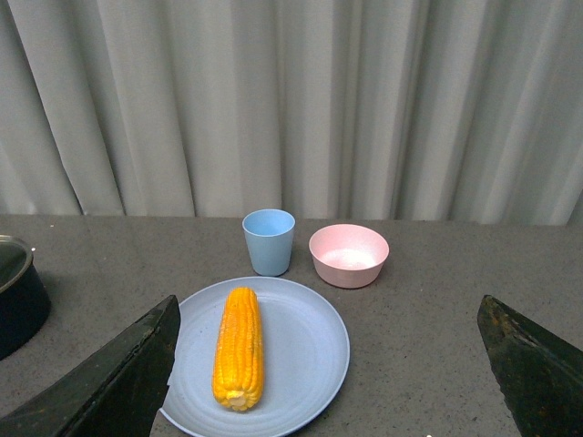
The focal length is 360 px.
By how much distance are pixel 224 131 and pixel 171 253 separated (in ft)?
0.74

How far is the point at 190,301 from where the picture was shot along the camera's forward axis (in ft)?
1.53

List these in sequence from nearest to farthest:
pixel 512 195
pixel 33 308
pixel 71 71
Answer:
pixel 33 308, pixel 71 71, pixel 512 195

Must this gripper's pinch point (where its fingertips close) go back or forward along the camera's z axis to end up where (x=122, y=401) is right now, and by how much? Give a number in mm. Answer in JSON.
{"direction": "back", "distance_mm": 28}

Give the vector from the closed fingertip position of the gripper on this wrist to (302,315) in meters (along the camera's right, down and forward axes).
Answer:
(0.006, 0.097, 0.370)

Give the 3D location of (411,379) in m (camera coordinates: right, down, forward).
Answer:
(0.132, 0.172, 0.398)

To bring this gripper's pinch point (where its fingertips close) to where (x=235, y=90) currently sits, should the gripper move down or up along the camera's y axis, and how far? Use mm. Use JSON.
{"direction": "up", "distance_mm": 235}

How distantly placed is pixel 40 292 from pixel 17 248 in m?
0.07

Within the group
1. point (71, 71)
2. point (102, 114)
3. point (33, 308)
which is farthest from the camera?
point (102, 114)

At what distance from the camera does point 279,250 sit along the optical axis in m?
0.52

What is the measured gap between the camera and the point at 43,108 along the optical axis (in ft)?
2.03

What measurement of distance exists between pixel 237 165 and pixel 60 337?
1.233 ft

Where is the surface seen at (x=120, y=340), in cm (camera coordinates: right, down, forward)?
(-3.7, 2.5, 7.8)

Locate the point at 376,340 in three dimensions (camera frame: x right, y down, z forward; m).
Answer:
(0.104, 0.144, 0.446)

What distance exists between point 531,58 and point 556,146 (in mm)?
172

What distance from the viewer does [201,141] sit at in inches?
25.53

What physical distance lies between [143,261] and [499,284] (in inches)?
21.72

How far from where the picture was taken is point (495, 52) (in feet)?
1.90

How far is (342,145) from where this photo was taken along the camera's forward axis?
0.66 m

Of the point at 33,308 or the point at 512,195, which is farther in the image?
the point at 512,195

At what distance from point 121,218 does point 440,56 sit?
64.1 centimetres

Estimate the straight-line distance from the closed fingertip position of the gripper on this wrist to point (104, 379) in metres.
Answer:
0.06

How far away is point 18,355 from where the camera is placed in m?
0.43

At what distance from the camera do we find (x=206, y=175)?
681 millimetres

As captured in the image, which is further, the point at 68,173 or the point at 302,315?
the point at 68,173

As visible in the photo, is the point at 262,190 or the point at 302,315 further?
the point at 262,190

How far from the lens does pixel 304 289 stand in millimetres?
486
